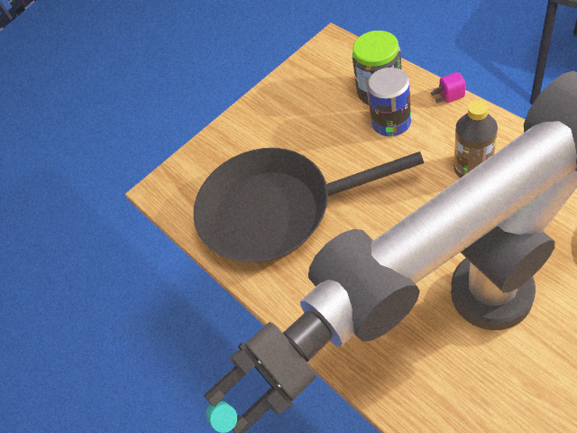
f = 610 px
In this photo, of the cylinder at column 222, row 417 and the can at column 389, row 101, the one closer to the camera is the cylinder.
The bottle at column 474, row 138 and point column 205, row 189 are 473 millimeters apart.
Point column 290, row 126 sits 1204 millimeters from the camera.
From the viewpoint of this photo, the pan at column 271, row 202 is 1106 millimeters away.
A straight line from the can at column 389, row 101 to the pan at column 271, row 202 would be 273 millimeters long.
